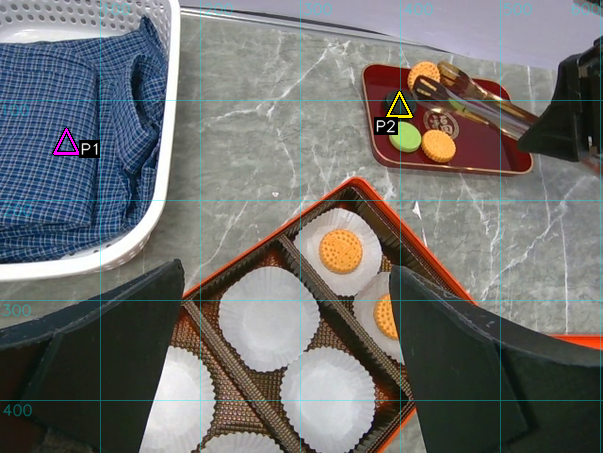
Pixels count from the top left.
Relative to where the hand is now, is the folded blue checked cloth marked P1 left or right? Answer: left
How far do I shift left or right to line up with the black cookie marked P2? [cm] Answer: 13.7 centimeters to the right
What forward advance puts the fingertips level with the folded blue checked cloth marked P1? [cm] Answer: about 19.8 centimeters
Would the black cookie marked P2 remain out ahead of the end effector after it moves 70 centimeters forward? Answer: no
